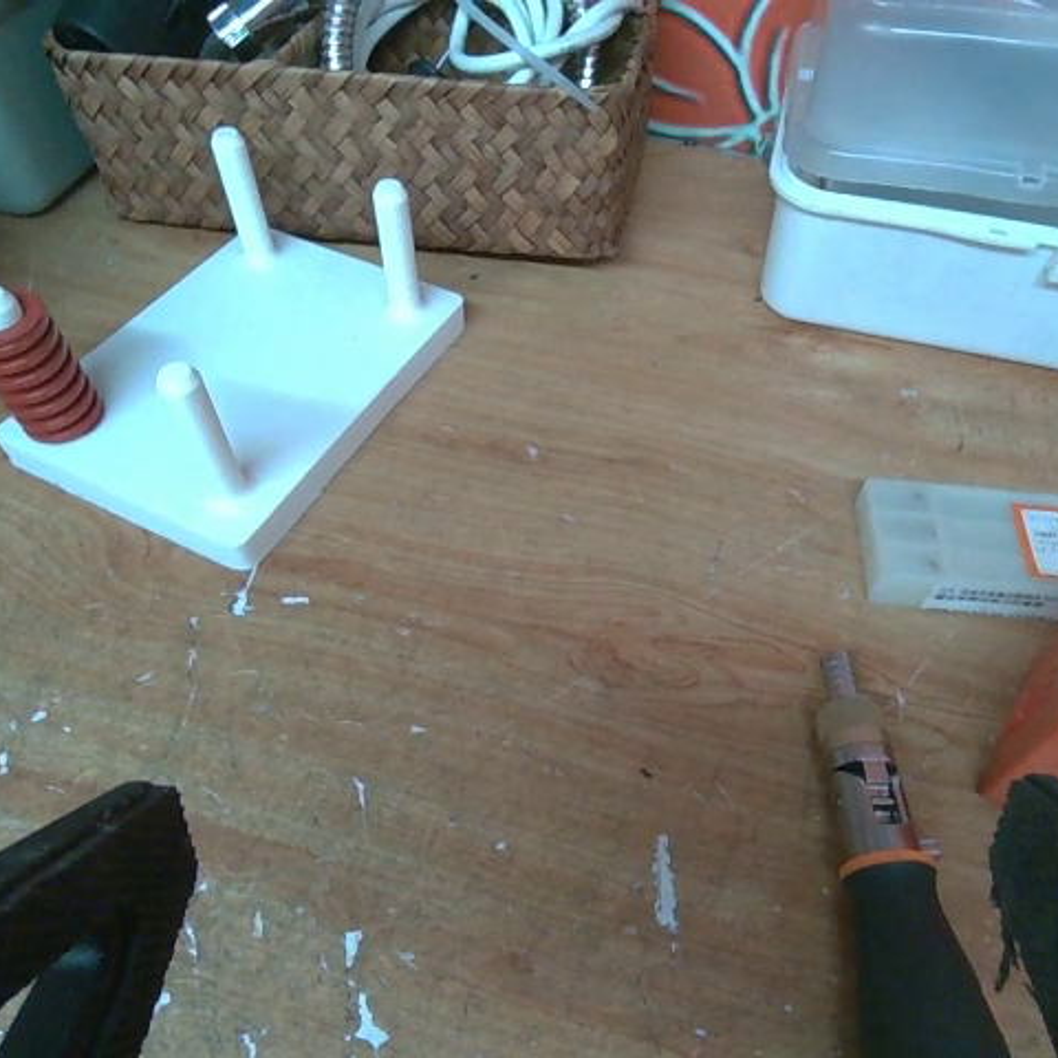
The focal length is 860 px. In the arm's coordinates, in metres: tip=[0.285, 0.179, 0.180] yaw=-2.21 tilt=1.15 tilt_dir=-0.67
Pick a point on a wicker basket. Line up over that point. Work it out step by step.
Wicker basket: pixel (349, 111)
Where the gripper would land: (558, 1046)
Offset right in the image ≈ -0.101 m
Offset up in the image ≈ 0.336 m
Image right, in the arm's axes = (cos(yaw), sin(yaw)) = (cos(-2.21), sin(-2.21)) = (-0.597, -0.803)
Image up, in the arm's axes = (-sin(yaw), cos(yaw)) = (0.803, -0.597)
Move = offset right × image right + offset up × image up = -0.101 × (-0.597, -0.803) + 0.336 × (0.803, -0.597) = (0.330, -0.119) m
Target = tip + move = (0.285, 0.179) + (0.330, -0.119) = (0.615, 0.060) m
Length of the move = √(0.330² + (-0.119)²) = 0.351 m
Lined up to begin with (within 0.02 m)? 0.351 ≥ 0.02, so no
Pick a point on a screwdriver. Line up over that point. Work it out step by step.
Screwdriver: pixel (889, 882)
Where the gripper would land: (558, 1046)
Offset right in the image ≈ 0.090 m
Offset up in the image ≈ 0.037 m
Image right, in the arm's axes = (cos(yaw), sin(yaw)) = (cos(-2.21), sin(-2.21)) = (-0.597, -0.803)
Image up, in the arm's axes = (-sin(yaw), cos(yaw)) = (0.803, -0.597)
Move = offset right × image right + offset up × image up = 0.090 × (-0.597, -0.803) + 0.037 × (0.803, -0.597) = (-0.024, -0.094) m
Target = tip + move = (0.285, 0.179) + (-0.024, -0.094) = (0.261, 0.085) m
Length of the move = √((-0.024)² + (-0.094)²) = 0.097 m
Lined up to begin with (within 0.02 m)? 0.097 ≥ 0.02, so no
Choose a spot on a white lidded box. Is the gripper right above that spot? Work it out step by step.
White lidded box: pixel (1054, 199)
Where the gripper would land: (558, 1046)
Offset right in the image ≈ 0.186 m
Offset up in the image ≈ 0.276 m
Image right, in the arm's axes = (cos(yaw), sin(yaw)) = (cos(-2.21), sin(-2.21)) = (-0.597, -0.803)
Image up, in the arm's axes = (-sin(yaw), cos(yaw)) = (0.803, -0.597)
Move = offset right × image right + offset up × image up = 0.186 × (-0.597, -0.803) + 0.276 × (0.803, -0.597) = (0.111, -0.314) m
Target = tip + move = (0.285, 0.179) + (0.111, -0.314) = (0.396, -0.135) m
Length of the move = √(0.111² + (-0.314)²) = 0.333 m
Lined up (within 0.02 m)? 0.333 ≥ 0.02, so no
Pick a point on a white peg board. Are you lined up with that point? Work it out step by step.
White peg board: pixel (239, 386)
Where the gripper would land: (558, 1046)
Offset right in the image ≈ -0.137 m
Offset up in the image ≈ 0.227 m
Image right, in the arm's axes = (cos(yaw), sin(yaw)) = (cos(-2.21), sin(-2.21)) = (-0.597, -0.803)
Image up, in the arm's axes = (-sin(yaw), cos(yaw)) = (0.803, -0.597)
Move = offset right × image right + offset up × image up = -0.137 × (-0.597, -0.803) + 0.227 × (0.803, -0.597) = (0.264, -0.026) m
Target = tip + move = (0.285, 0.179) + (0.264, -0.026) = (0.549, 0.153) m
Length of the move = √(0.264² + (-0.026)²) = 0.265 m
Lined up (within 0.02 m)? 0.265 ≥ 0.02, so no
